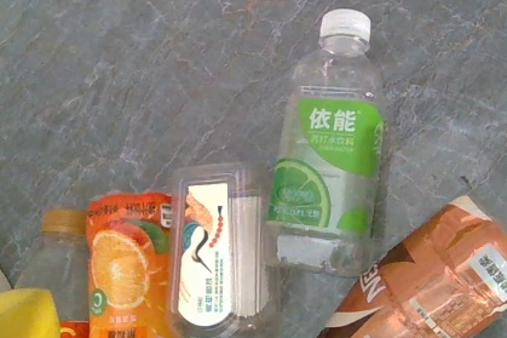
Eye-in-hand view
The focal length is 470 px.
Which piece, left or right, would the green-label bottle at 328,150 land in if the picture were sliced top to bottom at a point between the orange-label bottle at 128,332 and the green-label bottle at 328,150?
Right.
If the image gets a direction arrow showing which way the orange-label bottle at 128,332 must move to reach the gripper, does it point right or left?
Right.
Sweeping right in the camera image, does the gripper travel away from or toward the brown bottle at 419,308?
Toward.
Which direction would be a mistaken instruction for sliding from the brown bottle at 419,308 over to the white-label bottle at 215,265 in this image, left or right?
Right.
